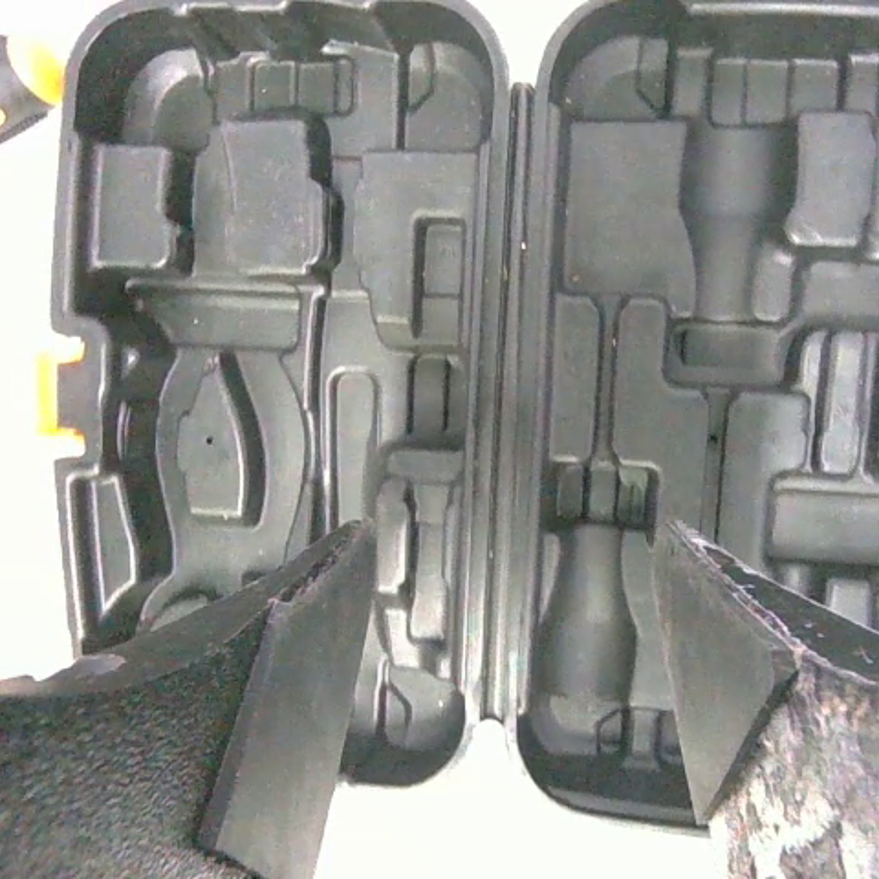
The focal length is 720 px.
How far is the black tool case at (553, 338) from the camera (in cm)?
22.7
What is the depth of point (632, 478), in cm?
24.2
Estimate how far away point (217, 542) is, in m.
0.26
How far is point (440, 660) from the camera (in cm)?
23.9
